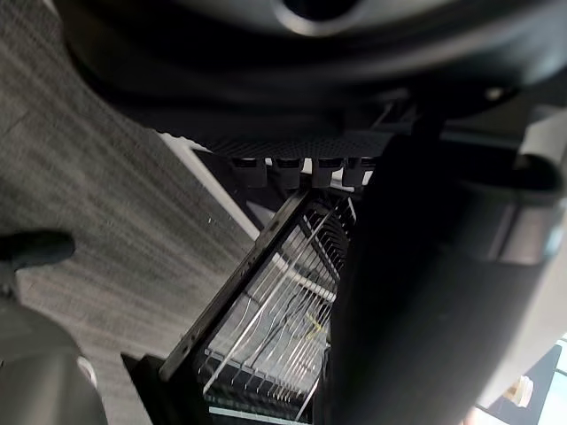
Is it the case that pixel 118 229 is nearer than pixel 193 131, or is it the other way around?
pixel 193 131

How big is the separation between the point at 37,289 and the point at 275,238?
57.7 cm

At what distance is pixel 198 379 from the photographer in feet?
1.045

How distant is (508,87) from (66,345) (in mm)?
330

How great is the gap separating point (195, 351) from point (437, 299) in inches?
13.69

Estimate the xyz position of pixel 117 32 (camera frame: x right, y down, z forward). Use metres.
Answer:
(-0.030, -0.032, 0.044)

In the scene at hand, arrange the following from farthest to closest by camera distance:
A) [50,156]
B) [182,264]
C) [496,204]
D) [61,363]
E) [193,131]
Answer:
[182,264] → [50,156] → [61,363] → [193,131] → [496,204]

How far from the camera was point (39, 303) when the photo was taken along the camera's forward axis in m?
0.573

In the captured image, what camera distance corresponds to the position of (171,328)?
840 millimetres

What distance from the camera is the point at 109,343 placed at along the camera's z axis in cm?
70.8

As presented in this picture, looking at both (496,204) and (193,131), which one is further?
(193,131)

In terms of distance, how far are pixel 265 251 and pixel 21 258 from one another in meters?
0.503

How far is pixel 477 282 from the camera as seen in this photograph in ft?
0.141

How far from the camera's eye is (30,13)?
17.14 inches

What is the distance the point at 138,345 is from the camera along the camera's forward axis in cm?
77.2

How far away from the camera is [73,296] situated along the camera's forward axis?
0.616 metres

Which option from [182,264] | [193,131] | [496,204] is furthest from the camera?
[182,264]

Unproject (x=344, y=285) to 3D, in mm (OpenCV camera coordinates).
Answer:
(12, 15, 64)

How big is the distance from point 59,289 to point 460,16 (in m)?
0.808

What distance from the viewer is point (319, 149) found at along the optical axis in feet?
0.237

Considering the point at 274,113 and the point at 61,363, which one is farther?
the point at 61,363

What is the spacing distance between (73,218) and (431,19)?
735 millimetres

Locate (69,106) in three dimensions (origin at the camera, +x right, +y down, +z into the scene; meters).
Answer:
(-0.444, -0.233, 0.513)
